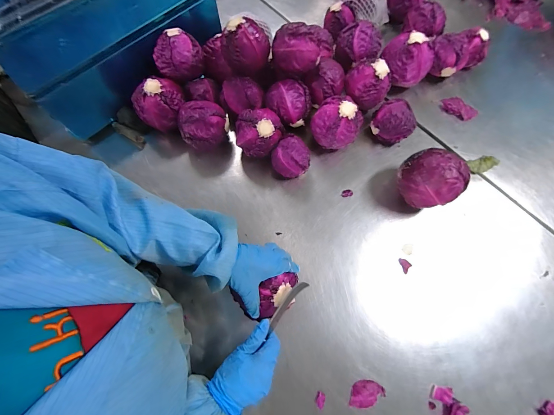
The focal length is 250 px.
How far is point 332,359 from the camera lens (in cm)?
51.1

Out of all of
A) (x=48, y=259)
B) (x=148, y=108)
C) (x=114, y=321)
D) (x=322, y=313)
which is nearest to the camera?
(x=48, y=259)

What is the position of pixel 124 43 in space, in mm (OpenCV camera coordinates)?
(-350, -377, 586)

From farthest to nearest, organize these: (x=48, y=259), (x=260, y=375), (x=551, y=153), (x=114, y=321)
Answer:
1. (x=551, y=153)
2. (x=260, y=375)
3. (x=114, y=321)
4. (x=48, y=259)

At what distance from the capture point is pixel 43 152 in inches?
10.97

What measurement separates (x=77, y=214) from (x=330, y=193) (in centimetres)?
50.8

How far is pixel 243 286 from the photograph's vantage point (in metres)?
0.406

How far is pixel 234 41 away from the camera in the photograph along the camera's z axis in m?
0.559

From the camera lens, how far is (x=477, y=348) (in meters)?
0.524

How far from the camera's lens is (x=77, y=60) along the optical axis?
1.820 ft

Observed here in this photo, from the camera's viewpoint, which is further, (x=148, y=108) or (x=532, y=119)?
(x=532, y=119)

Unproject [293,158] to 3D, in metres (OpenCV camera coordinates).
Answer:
(0.038, -0.112, 0.581)

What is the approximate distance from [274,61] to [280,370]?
68.3 centimetres

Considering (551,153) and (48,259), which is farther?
(551,153)

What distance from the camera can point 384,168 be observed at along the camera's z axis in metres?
0.659

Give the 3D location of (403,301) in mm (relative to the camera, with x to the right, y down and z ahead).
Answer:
(277, 207, 557)

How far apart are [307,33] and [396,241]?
51.3 cm

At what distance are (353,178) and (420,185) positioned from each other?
0.517ft

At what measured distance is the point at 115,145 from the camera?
0.679 meters

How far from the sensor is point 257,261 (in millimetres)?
421

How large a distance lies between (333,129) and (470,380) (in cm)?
58.9

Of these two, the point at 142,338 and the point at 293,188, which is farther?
the point at 293,188

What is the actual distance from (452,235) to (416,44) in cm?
47.7
